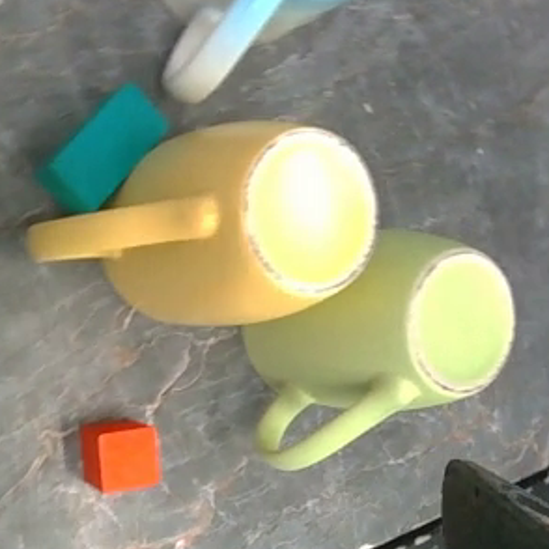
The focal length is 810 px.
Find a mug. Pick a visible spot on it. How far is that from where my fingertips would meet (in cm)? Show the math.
Where the fingertips would meet: pixel (205, 475), depth ≈ 14.9 cm
Mug: pixel (398, 348), depth ≈ 30.3 cm
Ahead = object depth - fingertip depth = 30.3 - 14.9 = 15.4 cm
Right of the fingertips ≈ 7.0 cm
Down from the fingertips ≈ -2.8 cm
Distance = √(ahead² + right² + down²) = √(15.4² + 7.0² + (-2.8)²) = 17.1 cm
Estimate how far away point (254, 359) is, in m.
0.379
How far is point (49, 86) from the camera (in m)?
0.330
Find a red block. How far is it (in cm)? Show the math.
Pixel: (118, 441)
Edge pixels: (82, 459), (158, 452)
Size in the image = √((158 - 82)² + (459 - 452)²) = 76 px
Physical size ≈ 3.2 cm
Distance = focal length · physical size / size in the image = 810 · 3.2 / 76 = 34.1 cm
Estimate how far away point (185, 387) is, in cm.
37.0
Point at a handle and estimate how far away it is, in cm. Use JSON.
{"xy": [217, 36], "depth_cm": 30.1}
